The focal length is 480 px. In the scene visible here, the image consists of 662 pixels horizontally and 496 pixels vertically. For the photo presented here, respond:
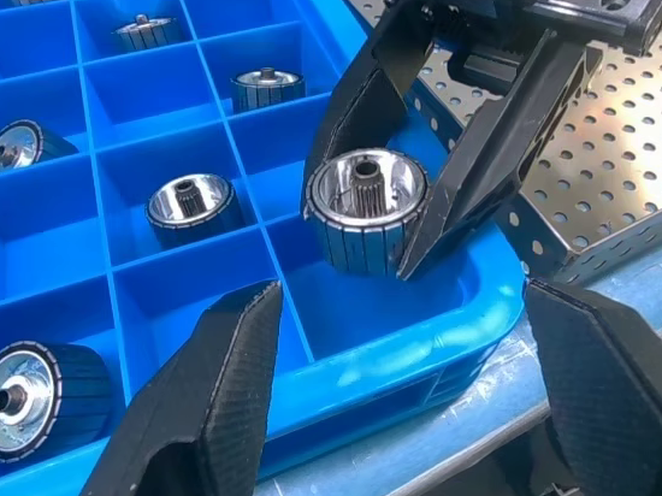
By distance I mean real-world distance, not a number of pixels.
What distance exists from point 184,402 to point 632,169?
0.864ft

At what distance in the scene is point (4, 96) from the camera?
0.703 feet

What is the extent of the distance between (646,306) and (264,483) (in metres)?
0.179

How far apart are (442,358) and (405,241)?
34 mm

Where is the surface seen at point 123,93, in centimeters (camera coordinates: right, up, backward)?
(-9.9, 7.4, -23.0)

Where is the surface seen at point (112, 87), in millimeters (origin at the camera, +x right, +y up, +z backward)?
(-103, 76, -226)

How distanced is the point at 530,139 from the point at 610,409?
0.078 metres

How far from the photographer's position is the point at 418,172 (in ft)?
0.459

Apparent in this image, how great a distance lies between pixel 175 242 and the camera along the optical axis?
187 millimetres

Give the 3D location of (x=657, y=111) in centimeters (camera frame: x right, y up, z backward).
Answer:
(19.5, 8.2, -27.0)

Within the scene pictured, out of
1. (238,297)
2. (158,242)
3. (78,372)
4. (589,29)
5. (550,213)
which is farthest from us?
(550,213)

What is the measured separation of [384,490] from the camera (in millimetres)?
166

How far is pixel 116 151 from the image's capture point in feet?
0.620

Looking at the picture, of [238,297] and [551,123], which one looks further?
[551,123]

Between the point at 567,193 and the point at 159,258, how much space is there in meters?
0.196

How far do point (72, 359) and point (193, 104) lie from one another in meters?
0.142

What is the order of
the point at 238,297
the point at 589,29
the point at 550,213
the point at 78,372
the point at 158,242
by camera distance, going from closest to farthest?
1. the point at 238,297
2. the point at 589,29
3. the point at 78,372
4. the point at 158,242
5. the point at 550,213

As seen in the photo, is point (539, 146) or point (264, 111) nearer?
point (539, 146)

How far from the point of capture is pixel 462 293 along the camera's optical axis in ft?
0.479

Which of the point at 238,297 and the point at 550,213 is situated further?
the point at 550,213

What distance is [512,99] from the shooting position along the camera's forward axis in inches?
4.98

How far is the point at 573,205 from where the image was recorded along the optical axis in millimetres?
231

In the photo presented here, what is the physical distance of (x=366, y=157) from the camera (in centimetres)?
14.8
